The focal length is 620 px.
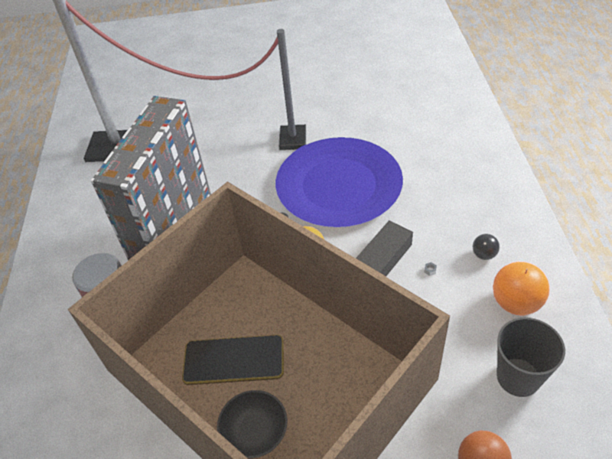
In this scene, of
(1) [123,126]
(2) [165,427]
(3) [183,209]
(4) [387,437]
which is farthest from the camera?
(1) [123,126]

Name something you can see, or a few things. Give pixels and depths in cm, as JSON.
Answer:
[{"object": "block", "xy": [386, 248], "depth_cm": 101.9}, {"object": "phone", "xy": [233, 359], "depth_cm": 93.2}, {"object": "ball", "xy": [486, 246], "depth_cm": 100.3}, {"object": "bowl", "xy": [253, 422], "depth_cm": 86.9}]

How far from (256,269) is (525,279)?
17.02 inches

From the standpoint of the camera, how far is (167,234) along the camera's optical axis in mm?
895

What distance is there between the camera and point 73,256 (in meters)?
1.106

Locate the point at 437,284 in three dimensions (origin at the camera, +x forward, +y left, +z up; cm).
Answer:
(100.9, -21.4, -8.9)

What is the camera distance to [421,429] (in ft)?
2.796

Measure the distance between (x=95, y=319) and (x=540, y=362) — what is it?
0.630 meters

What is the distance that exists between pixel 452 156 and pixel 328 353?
1.620 ft

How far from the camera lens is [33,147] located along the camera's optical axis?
233.7 cm

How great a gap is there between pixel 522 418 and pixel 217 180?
2.268 feet

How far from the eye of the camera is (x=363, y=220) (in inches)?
42.89

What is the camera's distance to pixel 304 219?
1.101 m

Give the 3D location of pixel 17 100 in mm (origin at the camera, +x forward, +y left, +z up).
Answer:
(2543, 1189, 531)

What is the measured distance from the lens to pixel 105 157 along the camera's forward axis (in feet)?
4.129

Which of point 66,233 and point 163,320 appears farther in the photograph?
point 66,233

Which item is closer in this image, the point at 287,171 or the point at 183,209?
the point at 183,209

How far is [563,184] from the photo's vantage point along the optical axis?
6.600 feet
